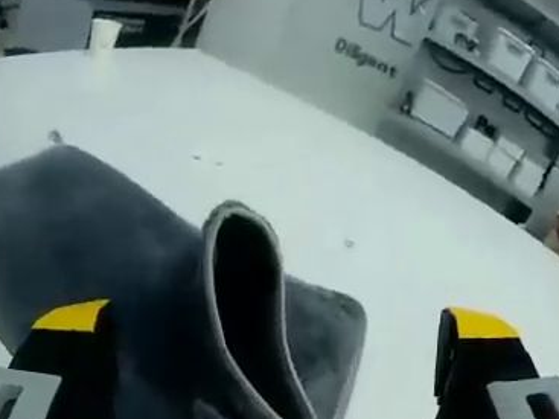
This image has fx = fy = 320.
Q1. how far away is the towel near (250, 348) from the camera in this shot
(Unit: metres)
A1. about 0.160 metres

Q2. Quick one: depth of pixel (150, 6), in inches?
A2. about 71.2 inches

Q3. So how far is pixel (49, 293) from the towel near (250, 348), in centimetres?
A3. about 12.9 centimetres

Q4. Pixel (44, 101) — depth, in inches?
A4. about 14.5 inches

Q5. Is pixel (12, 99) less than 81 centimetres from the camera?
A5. yes

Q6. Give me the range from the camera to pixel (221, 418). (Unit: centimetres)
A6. about 14.4 centimetres

